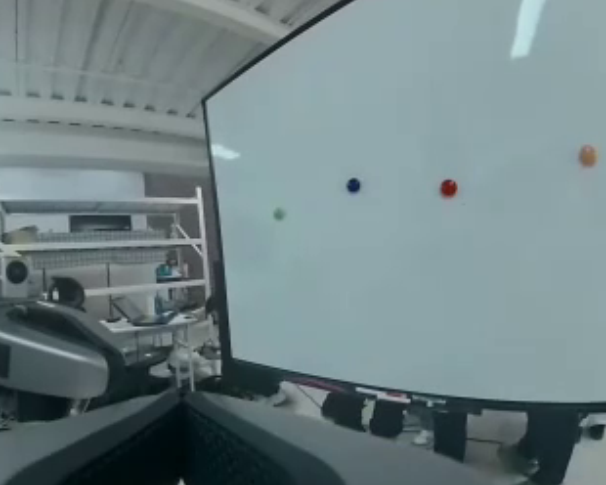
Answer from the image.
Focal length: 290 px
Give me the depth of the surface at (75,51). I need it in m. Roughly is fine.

1.58 m, roughly.

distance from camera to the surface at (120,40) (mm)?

Estimated at 1691 mm.

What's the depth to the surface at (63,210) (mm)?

2240 mm.

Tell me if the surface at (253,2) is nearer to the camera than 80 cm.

no

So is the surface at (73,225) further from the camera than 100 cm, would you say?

yes

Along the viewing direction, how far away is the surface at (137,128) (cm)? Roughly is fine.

The camera is 275 cm from the surface at (137,128).

